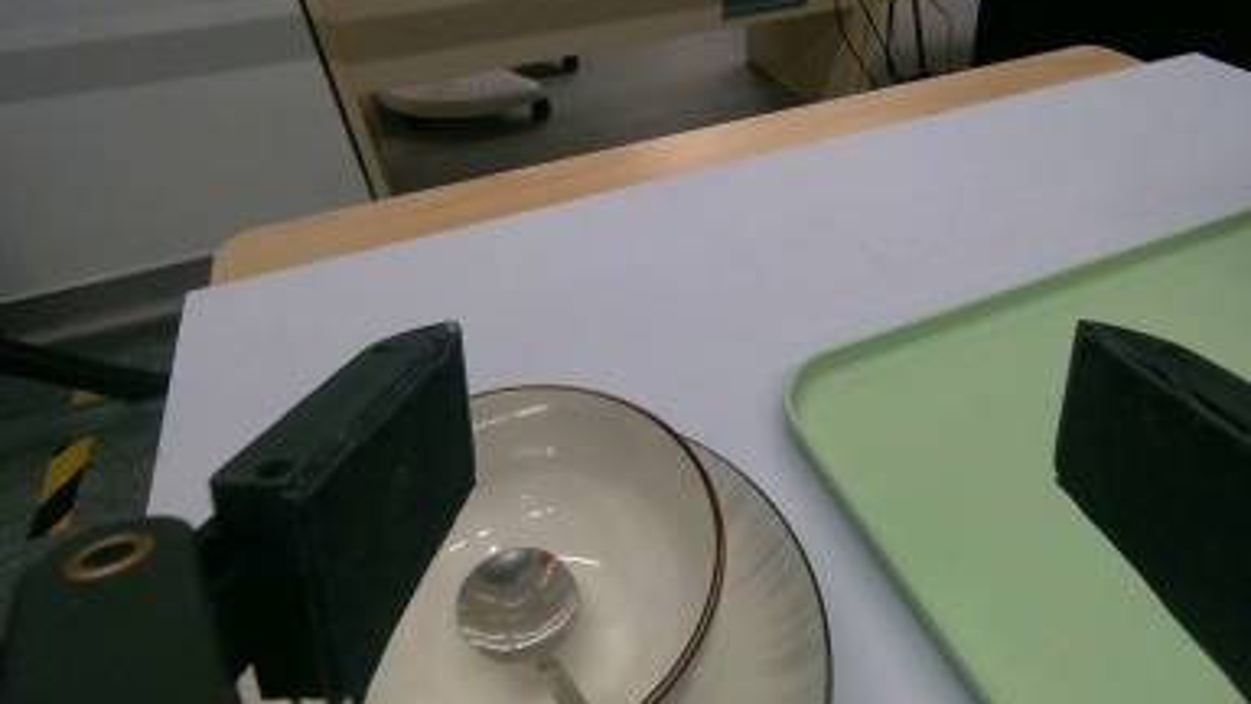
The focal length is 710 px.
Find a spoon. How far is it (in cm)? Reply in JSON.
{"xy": [519, 594], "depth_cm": 22.0}
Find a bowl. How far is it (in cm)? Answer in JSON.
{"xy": [591, 480], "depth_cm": 23.2}
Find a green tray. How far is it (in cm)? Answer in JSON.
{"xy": [923, 405], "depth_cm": 31.3}
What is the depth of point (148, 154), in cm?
120.4
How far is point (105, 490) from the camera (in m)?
1.052
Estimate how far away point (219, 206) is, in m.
1.296
